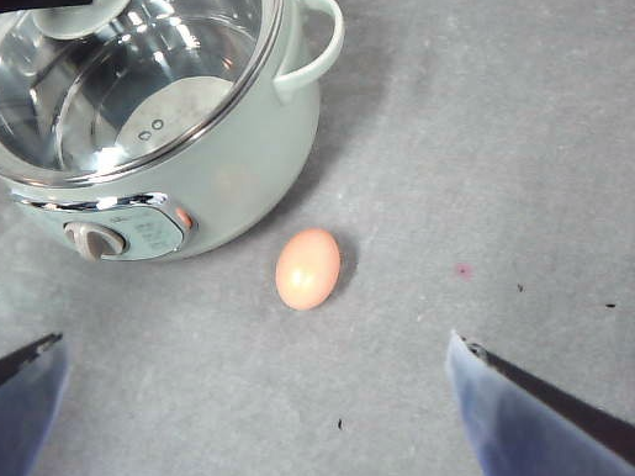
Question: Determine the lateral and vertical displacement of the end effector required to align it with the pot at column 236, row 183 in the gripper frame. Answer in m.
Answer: left by 0.021; down by 0.023

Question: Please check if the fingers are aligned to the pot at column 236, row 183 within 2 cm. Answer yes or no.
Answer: no

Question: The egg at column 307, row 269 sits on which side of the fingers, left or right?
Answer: right

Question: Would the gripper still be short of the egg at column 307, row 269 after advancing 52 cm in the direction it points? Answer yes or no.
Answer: no

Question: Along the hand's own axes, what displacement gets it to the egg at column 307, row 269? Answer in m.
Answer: right by 0.026; down by 0.079; forward by 0.223

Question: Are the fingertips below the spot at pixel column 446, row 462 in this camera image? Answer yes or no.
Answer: no

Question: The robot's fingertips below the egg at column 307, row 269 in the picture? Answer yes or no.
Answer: yes

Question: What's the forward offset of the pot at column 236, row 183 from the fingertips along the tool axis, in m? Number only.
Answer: 0.235

